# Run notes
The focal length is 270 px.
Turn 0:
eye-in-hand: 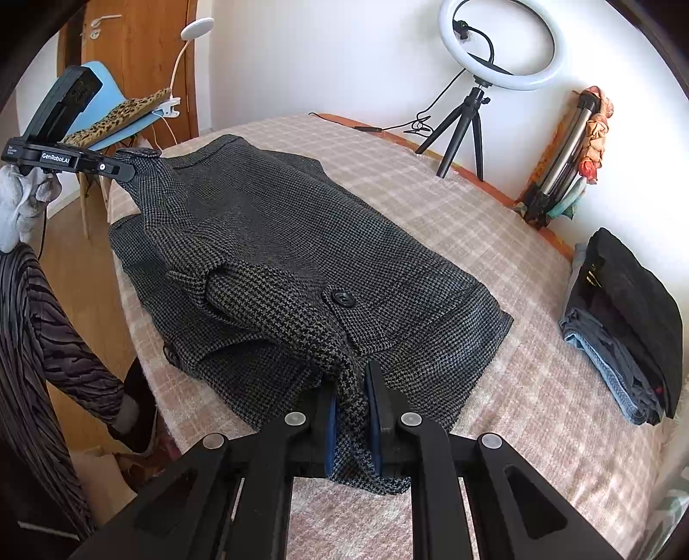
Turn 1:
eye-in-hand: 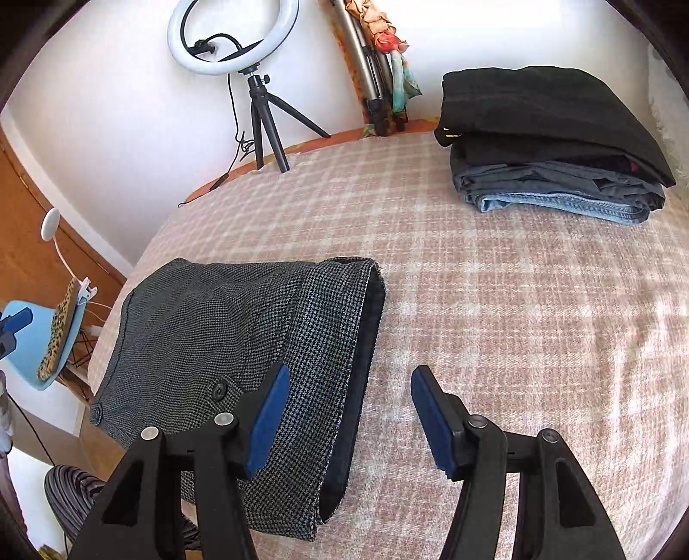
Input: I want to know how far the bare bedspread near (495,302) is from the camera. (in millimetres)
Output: From where the picture was taken, the bare bedspread near (495,302) is about 174 millimetres away.
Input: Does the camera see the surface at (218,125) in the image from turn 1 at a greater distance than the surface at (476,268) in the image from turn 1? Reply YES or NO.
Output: YES.
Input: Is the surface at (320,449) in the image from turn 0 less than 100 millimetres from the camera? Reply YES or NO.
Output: YES.
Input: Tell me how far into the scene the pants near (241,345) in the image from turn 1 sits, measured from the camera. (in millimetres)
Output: The pants near (241,345) in the image from turn 1 sits 201 millimetres from the camera.
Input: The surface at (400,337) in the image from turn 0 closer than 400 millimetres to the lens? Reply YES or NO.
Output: YES.
